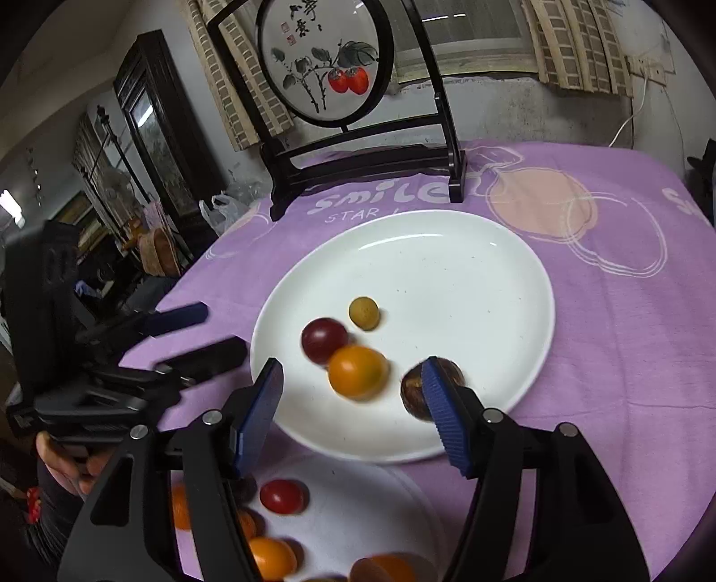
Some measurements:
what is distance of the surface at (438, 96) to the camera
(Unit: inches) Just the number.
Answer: 11.6
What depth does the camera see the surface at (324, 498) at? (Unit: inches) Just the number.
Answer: 5.9
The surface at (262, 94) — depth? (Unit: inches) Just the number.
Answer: 34.6
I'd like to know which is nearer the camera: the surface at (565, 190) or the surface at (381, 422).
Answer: surface at (381, 422)
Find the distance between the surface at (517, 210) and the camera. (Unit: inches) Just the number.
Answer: 11.1
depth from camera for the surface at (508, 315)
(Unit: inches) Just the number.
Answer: 7.5
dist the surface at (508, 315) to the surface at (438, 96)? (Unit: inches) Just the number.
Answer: 12.0
